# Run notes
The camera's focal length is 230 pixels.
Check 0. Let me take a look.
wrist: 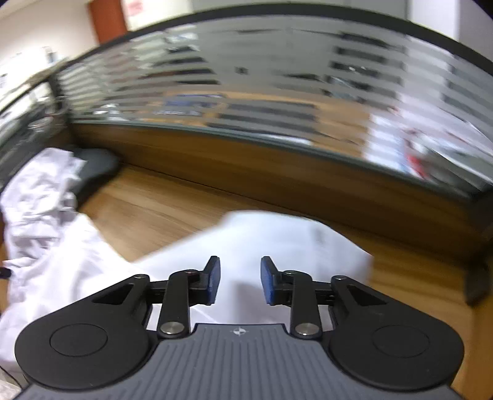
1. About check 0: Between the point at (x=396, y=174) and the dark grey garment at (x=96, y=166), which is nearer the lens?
The point at (x=396, y=174).
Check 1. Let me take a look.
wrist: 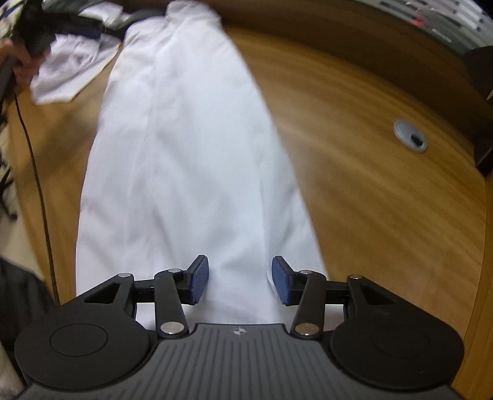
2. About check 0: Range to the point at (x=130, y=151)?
Roughly 51.7 centimeters.
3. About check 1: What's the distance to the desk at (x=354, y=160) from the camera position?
Roughly 23.4 centimeters from the viewpoint.
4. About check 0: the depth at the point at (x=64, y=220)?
Somewhere near 45.0 centimeters.
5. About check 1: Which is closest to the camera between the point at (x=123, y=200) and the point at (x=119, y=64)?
It looks like the point at (x=123, y=200) is nearer.
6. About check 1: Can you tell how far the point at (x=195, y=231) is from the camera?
17.8 centimeters from the camera.
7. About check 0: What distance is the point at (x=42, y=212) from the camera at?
Maybe 40.8 centimeters.
